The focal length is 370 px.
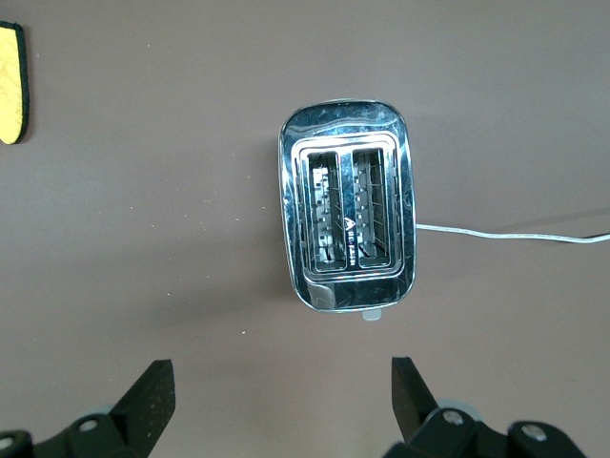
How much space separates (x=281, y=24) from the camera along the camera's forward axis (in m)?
0.57

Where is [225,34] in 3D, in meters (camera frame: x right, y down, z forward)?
(-0.128, -0.306, 0.573)

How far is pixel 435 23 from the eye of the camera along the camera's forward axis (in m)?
0.57

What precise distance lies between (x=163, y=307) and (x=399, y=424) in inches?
21.63

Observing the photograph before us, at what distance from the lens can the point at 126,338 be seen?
0.64m

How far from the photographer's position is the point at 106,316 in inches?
24.86

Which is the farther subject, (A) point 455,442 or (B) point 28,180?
(B) point 28,180

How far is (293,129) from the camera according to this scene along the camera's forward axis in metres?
0.41

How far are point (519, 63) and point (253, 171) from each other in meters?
0.46

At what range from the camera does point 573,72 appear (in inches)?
22.73

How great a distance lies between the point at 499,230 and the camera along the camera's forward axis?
611 mm

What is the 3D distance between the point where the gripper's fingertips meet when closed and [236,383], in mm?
538

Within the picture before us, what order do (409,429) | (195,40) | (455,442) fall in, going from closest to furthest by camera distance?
(455,442) < (409,429) < (195,40)

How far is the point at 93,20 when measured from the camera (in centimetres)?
57.0

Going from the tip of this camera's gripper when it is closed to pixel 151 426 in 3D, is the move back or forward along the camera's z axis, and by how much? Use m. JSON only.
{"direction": "back", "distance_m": 0.028}

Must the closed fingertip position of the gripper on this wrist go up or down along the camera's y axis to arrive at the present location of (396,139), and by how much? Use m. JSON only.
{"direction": "up", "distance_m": 0.162}

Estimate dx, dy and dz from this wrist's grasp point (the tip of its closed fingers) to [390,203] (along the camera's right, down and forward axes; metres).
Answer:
(0.108, -0.091, 0.268)

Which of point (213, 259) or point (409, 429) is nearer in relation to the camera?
point (409, 429)

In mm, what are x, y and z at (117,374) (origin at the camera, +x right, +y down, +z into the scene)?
(-335, 254, 645)

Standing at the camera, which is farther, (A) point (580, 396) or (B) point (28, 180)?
(A) point (580, 396)

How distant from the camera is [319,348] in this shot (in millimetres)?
638

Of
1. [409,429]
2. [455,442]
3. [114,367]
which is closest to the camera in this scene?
[455,442]

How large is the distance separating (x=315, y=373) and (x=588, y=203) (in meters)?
0.54

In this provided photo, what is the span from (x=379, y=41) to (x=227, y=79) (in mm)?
247

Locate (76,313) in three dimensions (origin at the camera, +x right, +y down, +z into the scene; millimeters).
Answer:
(-398, 143, 631)

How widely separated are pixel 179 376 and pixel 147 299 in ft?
0.49

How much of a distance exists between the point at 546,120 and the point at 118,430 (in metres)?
0.69
